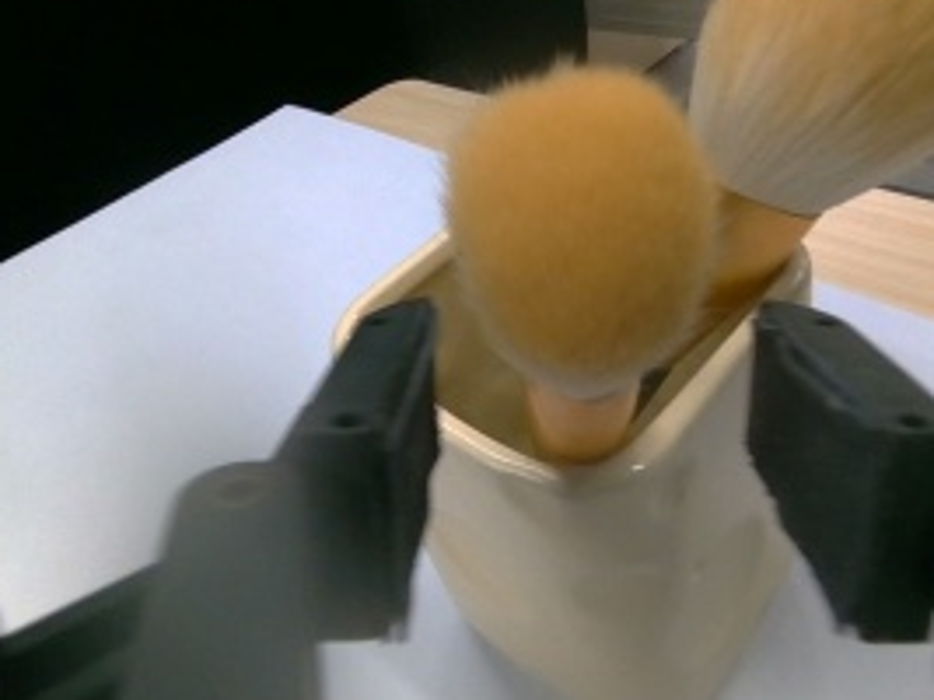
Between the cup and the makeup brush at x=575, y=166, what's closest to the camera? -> the makeup brush
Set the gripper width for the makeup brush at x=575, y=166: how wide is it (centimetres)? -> 2.8 cm
